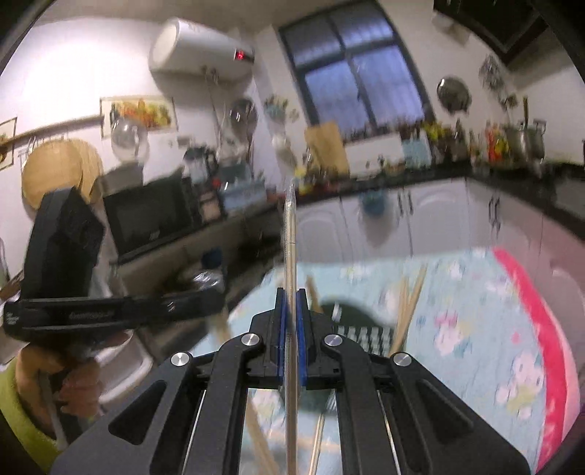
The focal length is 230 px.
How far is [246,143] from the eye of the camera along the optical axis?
5.756 feet

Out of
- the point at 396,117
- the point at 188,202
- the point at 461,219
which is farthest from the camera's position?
the point at 396,117

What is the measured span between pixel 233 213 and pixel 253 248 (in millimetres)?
351

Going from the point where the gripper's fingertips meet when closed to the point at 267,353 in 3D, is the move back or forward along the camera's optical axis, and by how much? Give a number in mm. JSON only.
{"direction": "back", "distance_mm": 55}

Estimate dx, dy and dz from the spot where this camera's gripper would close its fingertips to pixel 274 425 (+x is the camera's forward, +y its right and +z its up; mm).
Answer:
(111, -24, -231)

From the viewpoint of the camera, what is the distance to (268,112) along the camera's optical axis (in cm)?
173.3

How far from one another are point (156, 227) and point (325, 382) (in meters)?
0.95

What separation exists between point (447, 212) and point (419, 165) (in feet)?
1.91

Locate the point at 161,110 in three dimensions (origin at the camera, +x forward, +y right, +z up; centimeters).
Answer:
(115.8, -88.6, 88.8)

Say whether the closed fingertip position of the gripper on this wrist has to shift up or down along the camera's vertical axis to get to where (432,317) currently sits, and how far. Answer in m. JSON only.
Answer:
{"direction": "down", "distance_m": 0.113}

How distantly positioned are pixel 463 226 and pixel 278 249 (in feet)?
4.05

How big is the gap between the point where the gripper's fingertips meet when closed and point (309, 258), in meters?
1.52

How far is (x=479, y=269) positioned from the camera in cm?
40.9

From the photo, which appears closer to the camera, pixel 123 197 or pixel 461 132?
pixel 123 197

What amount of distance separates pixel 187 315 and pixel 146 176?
133.1 cm

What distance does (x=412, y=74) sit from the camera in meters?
1.32

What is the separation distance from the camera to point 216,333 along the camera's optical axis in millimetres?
145

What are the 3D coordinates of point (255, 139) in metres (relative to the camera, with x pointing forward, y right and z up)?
(1.785, -0.299, 0.866)

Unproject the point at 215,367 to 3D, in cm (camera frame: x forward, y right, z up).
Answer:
(6.2, -2.5, -4.2)

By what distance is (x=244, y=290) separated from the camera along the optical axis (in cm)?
118.1

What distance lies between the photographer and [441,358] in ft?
0.84

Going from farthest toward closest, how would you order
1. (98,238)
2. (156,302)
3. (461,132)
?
(461,132) > (98,238) > (156,302)

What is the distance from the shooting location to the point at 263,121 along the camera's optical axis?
67.03 inches

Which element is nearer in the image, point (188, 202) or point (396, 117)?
point (188, 202)

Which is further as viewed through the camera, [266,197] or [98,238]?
[266,197]

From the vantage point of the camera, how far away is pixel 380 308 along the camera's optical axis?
17.51 inches

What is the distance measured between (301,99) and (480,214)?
175.1 cm
